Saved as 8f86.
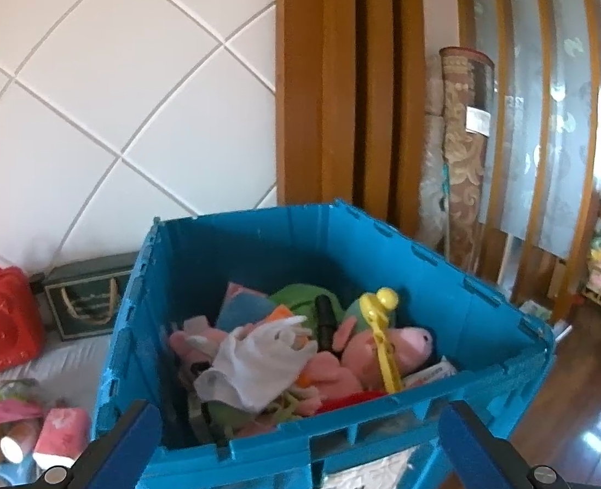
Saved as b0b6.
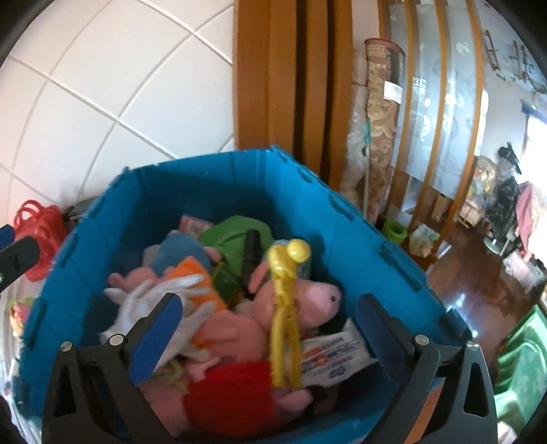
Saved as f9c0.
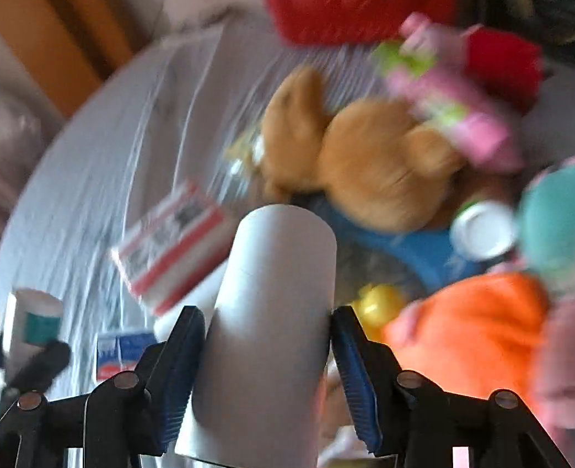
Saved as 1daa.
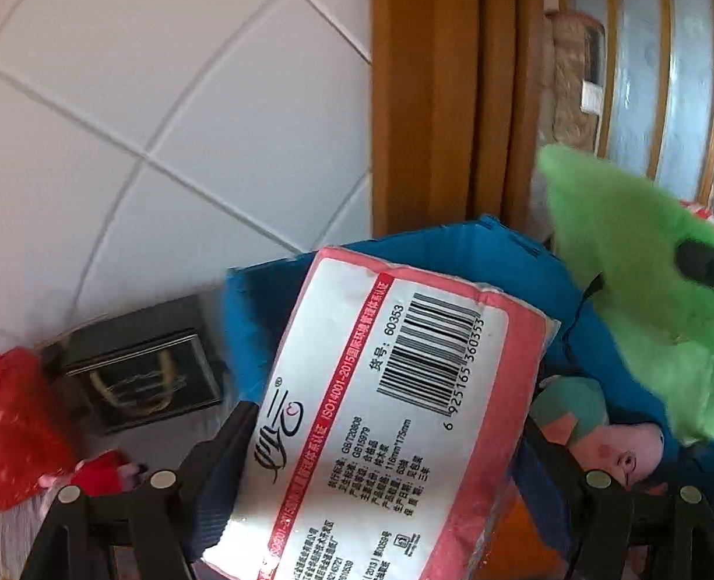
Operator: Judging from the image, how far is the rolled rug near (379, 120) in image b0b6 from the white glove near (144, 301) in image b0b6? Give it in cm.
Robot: 106
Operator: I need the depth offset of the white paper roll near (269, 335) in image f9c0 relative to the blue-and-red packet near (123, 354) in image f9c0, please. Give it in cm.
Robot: -17
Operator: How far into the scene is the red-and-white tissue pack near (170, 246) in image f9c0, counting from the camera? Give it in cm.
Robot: 29
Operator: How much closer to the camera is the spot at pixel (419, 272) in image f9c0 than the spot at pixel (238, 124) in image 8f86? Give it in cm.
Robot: 61
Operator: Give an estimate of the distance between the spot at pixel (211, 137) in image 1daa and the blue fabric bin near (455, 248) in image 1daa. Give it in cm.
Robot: 45
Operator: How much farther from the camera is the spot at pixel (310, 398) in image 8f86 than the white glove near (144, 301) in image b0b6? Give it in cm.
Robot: 12
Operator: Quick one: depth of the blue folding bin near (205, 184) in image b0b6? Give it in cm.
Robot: 51
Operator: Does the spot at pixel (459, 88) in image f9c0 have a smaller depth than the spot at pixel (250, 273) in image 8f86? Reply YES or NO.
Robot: YES
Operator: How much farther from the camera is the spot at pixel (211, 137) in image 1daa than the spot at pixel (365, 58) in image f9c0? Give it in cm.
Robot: 9
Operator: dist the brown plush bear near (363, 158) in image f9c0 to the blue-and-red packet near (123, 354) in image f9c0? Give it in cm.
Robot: 27
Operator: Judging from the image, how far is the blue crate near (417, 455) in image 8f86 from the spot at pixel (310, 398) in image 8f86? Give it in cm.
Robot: 12
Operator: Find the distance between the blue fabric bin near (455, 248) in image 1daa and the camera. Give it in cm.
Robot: 54
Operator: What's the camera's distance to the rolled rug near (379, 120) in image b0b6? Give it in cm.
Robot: 78
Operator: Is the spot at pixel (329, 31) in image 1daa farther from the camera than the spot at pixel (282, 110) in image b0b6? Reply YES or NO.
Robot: NO
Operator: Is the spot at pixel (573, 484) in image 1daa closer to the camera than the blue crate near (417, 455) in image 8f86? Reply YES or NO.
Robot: YES
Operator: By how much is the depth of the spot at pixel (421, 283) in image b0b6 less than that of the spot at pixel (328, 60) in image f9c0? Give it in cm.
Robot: 32
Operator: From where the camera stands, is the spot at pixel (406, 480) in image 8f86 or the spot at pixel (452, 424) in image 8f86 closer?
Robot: spot at pixel (452, 424) in image 8f86
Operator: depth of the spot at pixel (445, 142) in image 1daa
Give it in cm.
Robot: 68
